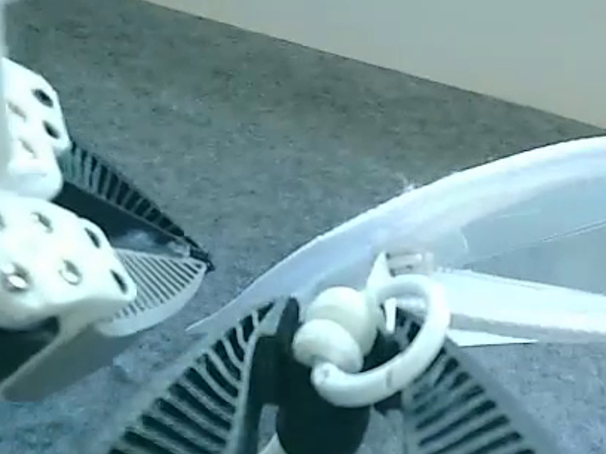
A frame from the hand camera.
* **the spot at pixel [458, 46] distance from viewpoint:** 50.0 cm
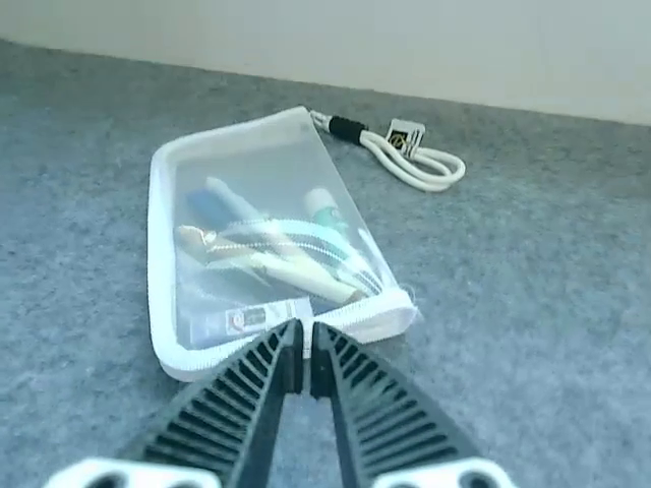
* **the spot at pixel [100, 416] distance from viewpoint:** 20.4 cm
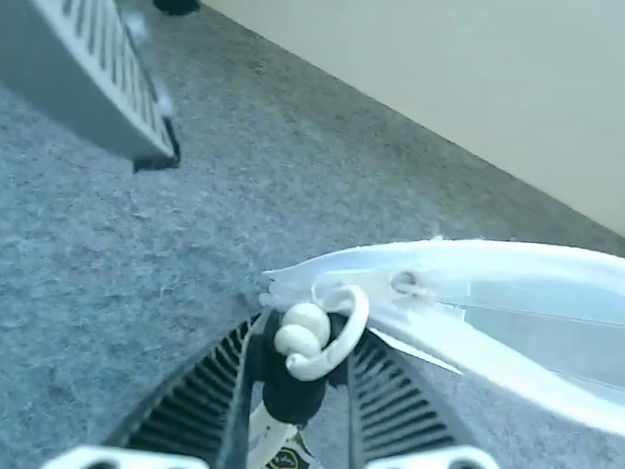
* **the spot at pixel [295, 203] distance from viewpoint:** 36.5 cm
